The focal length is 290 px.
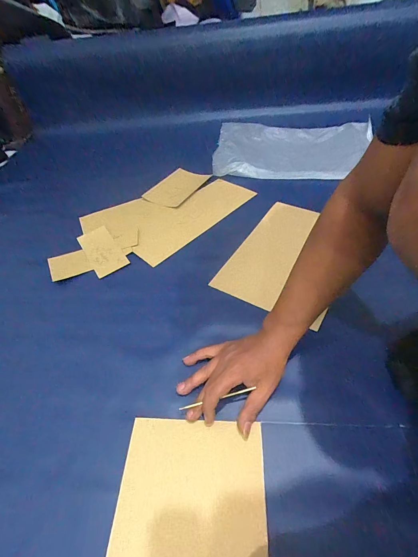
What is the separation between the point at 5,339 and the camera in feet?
1.769

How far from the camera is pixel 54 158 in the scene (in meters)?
1.100

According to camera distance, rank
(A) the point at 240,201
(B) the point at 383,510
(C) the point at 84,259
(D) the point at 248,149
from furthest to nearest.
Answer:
(D) the point at 248,149 → (A) the point at 240,201 → (C) the point at 84,259 → (B) the point at 383,510

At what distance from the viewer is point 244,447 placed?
0.363 m

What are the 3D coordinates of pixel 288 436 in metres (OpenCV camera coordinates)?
(0.102, 0.203, 0.365)

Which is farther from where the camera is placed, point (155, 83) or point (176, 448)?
point (155, 83)

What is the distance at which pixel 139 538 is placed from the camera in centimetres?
31.1

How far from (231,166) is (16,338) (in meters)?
0.655

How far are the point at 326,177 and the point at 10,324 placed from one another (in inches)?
32.17

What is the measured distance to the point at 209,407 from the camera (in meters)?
0.368

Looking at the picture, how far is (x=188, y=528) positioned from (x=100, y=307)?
35.9 centimetres

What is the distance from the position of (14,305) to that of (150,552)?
517 millimetres

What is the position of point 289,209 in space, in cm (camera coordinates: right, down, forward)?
(19.1, -16.6, 68.1)

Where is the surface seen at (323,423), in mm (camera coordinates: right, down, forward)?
(149, 189, 371)

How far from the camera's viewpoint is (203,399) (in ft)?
1.241

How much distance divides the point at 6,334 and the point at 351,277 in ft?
2.012

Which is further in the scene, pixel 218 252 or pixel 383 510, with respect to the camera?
pixel 218 252

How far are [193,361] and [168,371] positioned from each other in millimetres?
47

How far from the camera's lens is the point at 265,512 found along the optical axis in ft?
1.035

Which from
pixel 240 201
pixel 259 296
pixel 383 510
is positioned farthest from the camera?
pixel 240 201

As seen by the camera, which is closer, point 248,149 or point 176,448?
point 176,448

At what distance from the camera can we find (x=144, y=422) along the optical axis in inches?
15.21

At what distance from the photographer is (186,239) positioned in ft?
2.125
